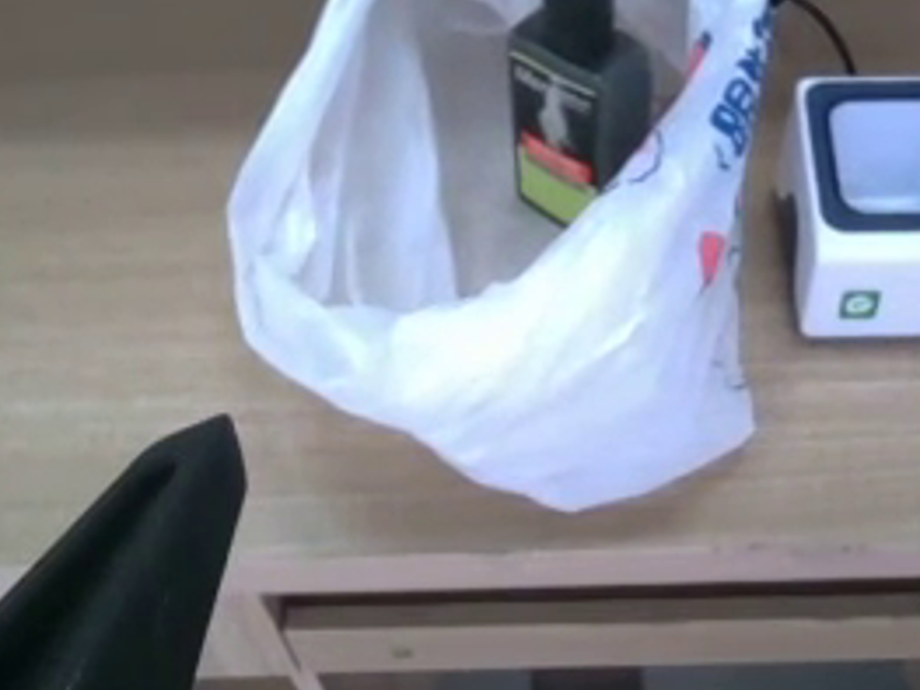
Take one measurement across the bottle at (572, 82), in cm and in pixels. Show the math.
True size: about 6.3 cm
Edges: (512, 82), (648, 82)
Apparent size = 648 - 512 = 136 px
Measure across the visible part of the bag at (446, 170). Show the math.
True size: about 22.1 cm
Edges: (245, 161), (741, 184)
Apparent size = sqrt((741 - 245)^2 + (184 - 161)^2) = 497 px
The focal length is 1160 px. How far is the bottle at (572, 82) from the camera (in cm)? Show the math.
Depth = focal length * true size / apparent size = 1160 * 6.3 / 136 = 53.7 cm
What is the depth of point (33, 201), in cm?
59.7
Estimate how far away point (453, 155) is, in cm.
58.5
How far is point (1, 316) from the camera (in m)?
0.552
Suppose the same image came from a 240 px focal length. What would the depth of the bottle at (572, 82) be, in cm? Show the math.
Depth = focal length * true size / apparent size = 240 * 6.3 / 136 = 11.1 cm
